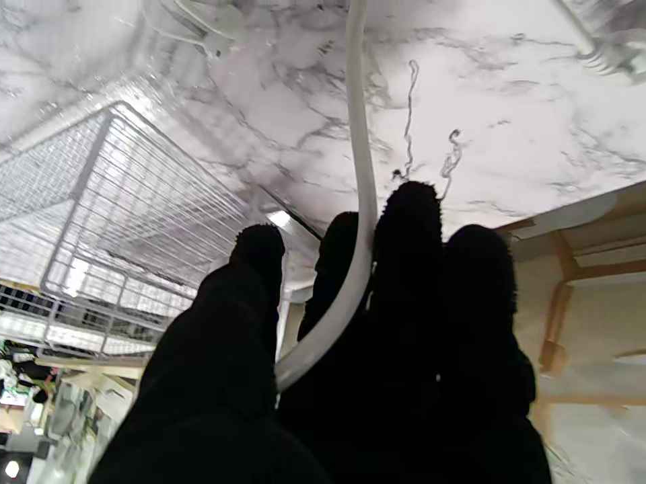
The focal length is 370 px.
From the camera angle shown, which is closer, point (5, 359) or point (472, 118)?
point (472, 118)

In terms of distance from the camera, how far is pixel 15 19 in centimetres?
22.4

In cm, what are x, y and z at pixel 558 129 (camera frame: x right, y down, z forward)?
(17.1, -8.1, 27.8)

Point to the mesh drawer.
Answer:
[86,202]

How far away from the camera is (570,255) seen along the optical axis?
607mm

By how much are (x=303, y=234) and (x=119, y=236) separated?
0.27m

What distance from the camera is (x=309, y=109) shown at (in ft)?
0.91

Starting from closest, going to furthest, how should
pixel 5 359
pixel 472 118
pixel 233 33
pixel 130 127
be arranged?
pixel 233 33, pixel 472 118, pixel 130 127, pixel 5 359

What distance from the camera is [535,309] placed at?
0.59 m

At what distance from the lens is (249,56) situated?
9.43 inches

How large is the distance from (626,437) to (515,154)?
0.37m

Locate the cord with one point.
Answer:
[367, 193]

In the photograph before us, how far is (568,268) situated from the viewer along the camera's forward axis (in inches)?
23.29

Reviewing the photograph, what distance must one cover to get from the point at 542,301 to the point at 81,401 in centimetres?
288.8

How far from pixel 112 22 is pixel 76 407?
120.22 inches

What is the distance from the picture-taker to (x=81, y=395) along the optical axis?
8.135 ft

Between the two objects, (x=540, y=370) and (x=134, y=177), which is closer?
(x=134, y=177)

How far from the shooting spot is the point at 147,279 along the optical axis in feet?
2.09

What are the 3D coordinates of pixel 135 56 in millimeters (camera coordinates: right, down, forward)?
(-125, -124, 244)
